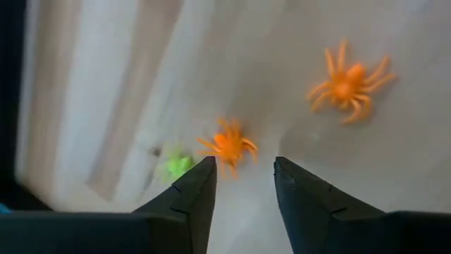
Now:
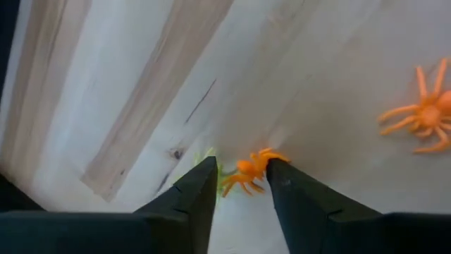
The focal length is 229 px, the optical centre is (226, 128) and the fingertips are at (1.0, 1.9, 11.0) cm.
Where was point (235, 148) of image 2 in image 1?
[200, 138]
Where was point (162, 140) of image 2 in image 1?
[144, 142]
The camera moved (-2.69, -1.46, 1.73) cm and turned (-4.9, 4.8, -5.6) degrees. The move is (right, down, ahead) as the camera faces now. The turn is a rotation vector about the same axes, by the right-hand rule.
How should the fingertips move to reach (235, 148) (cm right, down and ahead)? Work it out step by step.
Same point in image 1: (200, 138)
Lens distortion: small
With the camera's turn undone = (200, 138) rotated by (4.9, -4.8, 5.6) degrees = (180, 115)
Parallax in x = 180 - 235 = -55 px
Pixels from centre = 180 - 226 = -46 px
Depth = (focal length × move right - pixels from centre × move ahead) / parallax = (229 × (-2.69) - (-46) × 1.73) / (-55) = (-616.01 - (-79.58)) / (-55) = -536.43 / (-55) = 9.8 cm
Right of the camera = (x - centre x) × depth / focal length = (235 - 226) × 9.8 / 229 = 0.4 cm
Down from the camera = (y - centre y) × depth / focal length = (148 - 128) × 9.8 / 229 = 0.9 cm
Offset = (right, down, depth) - fingertips = (0.4, 0.9, 9.8) - (1.0, 1.9, 11.0) = (-0.6, -1.0, -1.2) cm
If I closed now, would that point be between the fingertips? maybe
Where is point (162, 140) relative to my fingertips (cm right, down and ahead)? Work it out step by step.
Same point in image 1: (144, 142)
Lens distortion: small
With the camera's turn undone = (144, 142) rotated by (4.9, -4.8, 5.6) degrees = (122, 113)
Parallax in x = 122 - 162 = -40 px
Pixels from centre = 122 - 226 = -104 px
Depth = (focal length × move right - pixels from centre × move ahead) / parallax = (229 × (-2.69) - (-104) × 1.73) / (-40) = (-616.01 - (-179.92)) / (-40) = -436.09 / (-40) = 10.9 cm
Right of the camera = (x - centre x) × depth / focal length = (162 - 226) × 10.9 / 229 = -3.0 cm
Down from the camera = (y - centre y) × depth / focal length = (140 - 128) × 10.9 / 229 = 0.6 cm
Offset = (right, down, depth) - fingertips = (-3.0, 0.6, 10.9) - (1.0, 1.9, 11.0) = (-4.0, -1.3, -0.1) cm
If I closed now, would that point be between the fingertips? maybe
